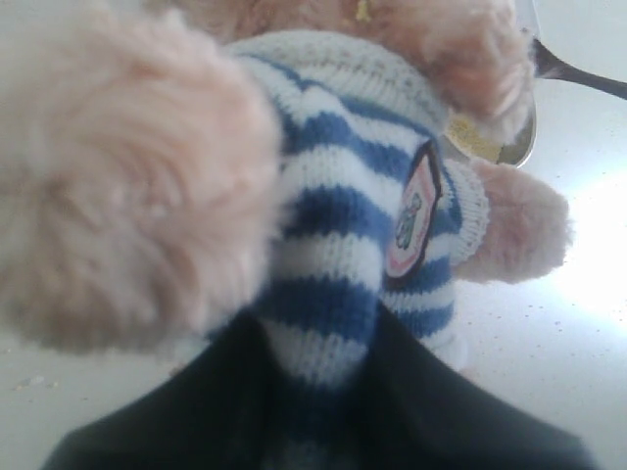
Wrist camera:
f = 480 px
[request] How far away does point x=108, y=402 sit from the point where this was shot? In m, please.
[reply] approx. 0.220 m
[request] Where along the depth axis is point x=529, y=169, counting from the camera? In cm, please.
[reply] approx. 48.1 cm
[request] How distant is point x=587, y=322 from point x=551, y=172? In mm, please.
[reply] approx. 152 mm
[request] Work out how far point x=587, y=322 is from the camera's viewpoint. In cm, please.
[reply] approx. 46.4 cm
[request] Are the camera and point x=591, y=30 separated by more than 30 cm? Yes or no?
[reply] yes
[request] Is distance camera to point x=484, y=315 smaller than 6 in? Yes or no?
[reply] no
